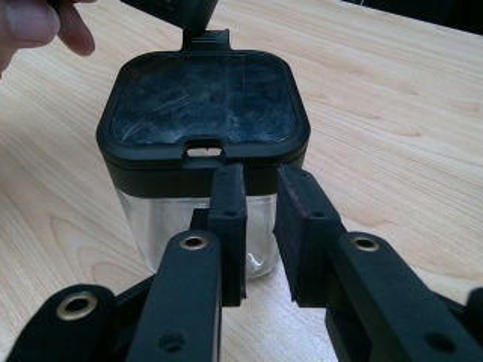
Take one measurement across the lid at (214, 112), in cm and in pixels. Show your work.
True size ≈ 7.1 cm
Endpoints: (101, 116), (304, 110)
Size in the image = √((304 − 101)² + (116 − 110)²) = 203 px
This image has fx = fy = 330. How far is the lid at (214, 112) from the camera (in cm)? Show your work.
Depth = focal length × true size / size in the image = 330 × 7.1 / 203 = 11.5 cm
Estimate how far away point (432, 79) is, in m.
0.308
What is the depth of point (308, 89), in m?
0.293
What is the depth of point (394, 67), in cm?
32.3
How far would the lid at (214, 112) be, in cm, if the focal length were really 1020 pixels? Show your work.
Depth = focal length × true size / size in the image = 1020 × 7.1 / 203 = 35.7 cm
